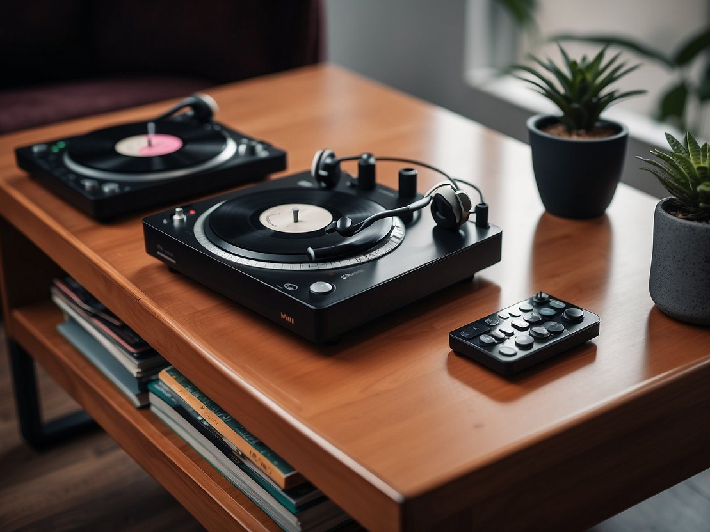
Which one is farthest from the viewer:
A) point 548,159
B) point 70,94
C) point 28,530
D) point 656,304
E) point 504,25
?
point 504,25

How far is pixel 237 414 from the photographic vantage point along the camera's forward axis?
835mm

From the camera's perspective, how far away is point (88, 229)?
1.14m

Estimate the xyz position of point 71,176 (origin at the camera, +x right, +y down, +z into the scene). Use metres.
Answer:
(-0.40, -0.13, 1.20)

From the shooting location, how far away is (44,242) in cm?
119

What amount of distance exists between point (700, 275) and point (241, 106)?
1.00 m

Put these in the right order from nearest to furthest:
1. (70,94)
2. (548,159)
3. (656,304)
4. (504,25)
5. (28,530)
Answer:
(656,304)
(548,159)
(28,530)
(70,94)
(504,25)

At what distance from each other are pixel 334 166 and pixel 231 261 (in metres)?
0.25

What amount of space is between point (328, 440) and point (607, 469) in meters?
0.28

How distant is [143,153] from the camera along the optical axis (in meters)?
1.26

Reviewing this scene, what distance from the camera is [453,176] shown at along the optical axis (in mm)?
1287

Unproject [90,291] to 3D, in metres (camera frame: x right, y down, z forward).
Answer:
(-0.34, 0.03, 1.09)

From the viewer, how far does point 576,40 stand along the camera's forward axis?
8.26 feet

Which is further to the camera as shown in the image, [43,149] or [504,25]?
[504,25]

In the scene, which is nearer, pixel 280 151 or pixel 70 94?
pixel 280 151

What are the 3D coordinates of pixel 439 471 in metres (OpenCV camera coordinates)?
(0.07, 0.16, 0.68)

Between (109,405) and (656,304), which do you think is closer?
(656,304)

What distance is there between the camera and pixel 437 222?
0.98m

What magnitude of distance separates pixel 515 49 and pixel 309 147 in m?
1.65

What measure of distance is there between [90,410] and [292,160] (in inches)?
19.1

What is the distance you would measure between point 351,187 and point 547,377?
421 mm

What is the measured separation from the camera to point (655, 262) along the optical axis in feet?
2.94

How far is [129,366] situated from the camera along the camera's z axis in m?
1.14
